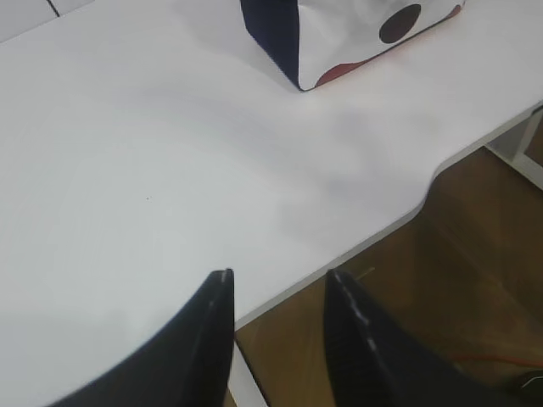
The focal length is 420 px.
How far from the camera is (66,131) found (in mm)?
486

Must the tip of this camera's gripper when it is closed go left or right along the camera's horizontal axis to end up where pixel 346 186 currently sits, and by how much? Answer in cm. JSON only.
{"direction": "right", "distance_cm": 6.6}

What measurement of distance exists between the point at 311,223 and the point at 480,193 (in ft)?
3.259

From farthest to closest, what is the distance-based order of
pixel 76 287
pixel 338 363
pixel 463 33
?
pixel 463 33 > pixel 76 287 > pixel 338 363

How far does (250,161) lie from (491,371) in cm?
84.7

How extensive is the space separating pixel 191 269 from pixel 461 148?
0.269 meters

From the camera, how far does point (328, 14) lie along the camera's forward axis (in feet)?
1.264

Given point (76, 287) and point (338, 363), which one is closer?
point (338, 363)

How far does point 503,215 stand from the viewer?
114.2 centimetres

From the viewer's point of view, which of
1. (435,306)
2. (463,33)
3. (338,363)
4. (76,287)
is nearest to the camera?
(338,363)

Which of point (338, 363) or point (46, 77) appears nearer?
point (338, 363)

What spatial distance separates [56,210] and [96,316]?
0.130 metres

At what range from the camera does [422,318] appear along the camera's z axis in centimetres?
102.2

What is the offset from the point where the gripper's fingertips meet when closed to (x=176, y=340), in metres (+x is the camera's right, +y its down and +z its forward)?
(-0.021, -0.003, -0.040)

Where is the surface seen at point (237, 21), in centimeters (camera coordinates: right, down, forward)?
(-4.7, -22.6, 56.4)

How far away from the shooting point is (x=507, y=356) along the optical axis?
947 mm

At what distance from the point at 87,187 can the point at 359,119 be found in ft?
0.940

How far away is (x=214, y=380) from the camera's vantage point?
8.9cm

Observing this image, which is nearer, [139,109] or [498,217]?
[139,109]

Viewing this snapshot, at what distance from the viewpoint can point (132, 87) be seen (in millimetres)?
516

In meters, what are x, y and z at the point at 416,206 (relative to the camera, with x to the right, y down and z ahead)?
(0.125, 0.014, 0.363)

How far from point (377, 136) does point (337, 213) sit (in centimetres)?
9.8

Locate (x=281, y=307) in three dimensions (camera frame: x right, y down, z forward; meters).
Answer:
(0.008, 0.099, 0.353)

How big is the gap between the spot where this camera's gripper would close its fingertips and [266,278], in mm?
228

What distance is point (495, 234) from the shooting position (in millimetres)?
1116

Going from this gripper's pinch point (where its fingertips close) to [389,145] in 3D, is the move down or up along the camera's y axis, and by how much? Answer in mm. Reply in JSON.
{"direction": "up", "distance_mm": 75}

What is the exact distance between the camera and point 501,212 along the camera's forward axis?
1.148 metres
